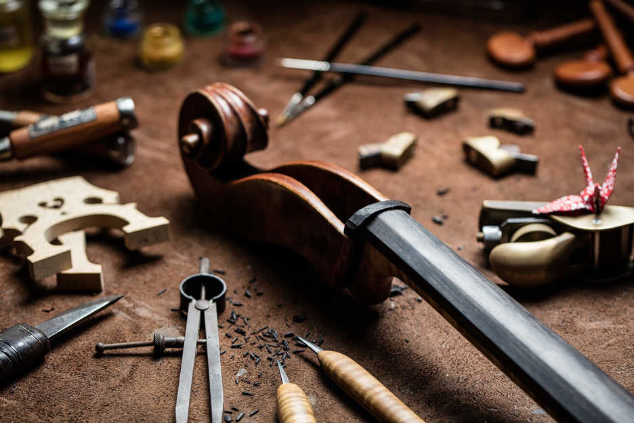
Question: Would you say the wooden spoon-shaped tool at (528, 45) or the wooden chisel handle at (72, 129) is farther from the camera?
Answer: The wooden spoon-shaped tool.

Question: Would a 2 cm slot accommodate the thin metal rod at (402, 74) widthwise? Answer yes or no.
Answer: Yes.

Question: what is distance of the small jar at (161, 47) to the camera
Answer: About 102 cm.

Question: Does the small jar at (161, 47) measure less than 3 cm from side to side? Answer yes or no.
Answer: No.

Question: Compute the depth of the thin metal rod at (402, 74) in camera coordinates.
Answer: About 101 cm.

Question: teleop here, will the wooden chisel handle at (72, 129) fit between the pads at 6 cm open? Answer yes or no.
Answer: Yes.

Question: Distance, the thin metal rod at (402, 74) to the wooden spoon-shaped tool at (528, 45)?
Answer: About 14 cm.

